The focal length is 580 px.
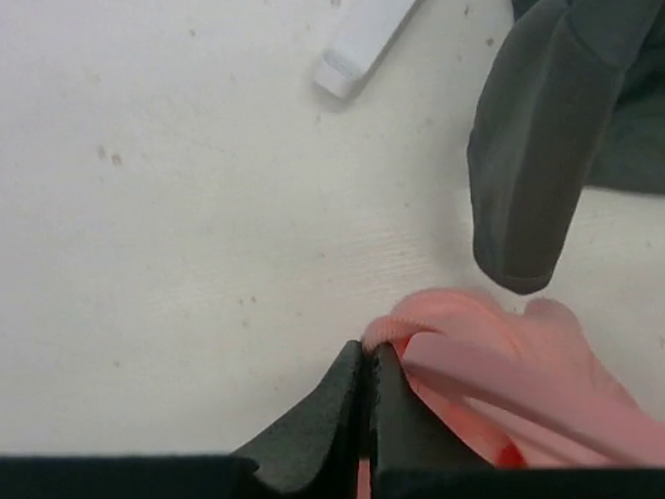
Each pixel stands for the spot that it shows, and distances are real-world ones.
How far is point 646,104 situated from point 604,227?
0.280 ft

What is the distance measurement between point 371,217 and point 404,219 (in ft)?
0.071

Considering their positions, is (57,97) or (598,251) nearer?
(598,251)

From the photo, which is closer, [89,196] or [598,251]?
[598,251]

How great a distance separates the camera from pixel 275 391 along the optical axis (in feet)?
1.219

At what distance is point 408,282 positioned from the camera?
375 mm

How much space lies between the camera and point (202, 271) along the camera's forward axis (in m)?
0.385

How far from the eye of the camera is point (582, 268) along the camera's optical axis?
0.369 meters

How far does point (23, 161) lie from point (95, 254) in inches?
3.10

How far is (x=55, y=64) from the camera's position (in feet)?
1.344

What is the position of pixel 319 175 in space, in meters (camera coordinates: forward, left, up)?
(0.389, 0.008, 0.048)

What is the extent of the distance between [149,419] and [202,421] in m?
0.034

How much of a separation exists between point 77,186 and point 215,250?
3.92 inches

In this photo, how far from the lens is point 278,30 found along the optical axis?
40.4 centimetres

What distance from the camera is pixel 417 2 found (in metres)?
0.400

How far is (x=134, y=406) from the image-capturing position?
37.6 centimetres

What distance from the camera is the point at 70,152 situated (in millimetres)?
401

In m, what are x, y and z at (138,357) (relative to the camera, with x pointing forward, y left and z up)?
(0.380, 0.123, -0.069)

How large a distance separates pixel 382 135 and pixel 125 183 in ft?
0.561

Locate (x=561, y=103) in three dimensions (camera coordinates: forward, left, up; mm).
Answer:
(197, -80, 51)
